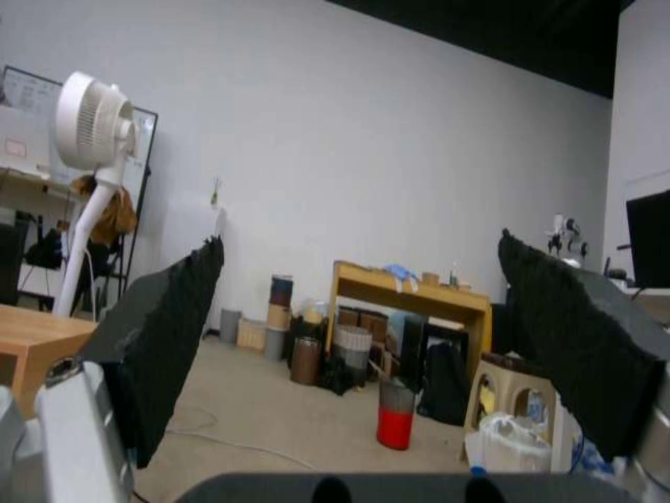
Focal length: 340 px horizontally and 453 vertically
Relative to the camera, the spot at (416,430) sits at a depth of 217.6 centimeters.
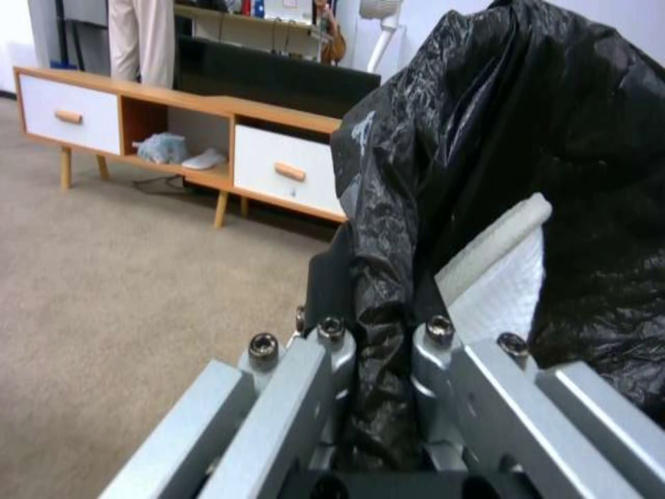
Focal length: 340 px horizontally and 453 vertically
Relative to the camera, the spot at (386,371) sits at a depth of 9.1 centimeters.
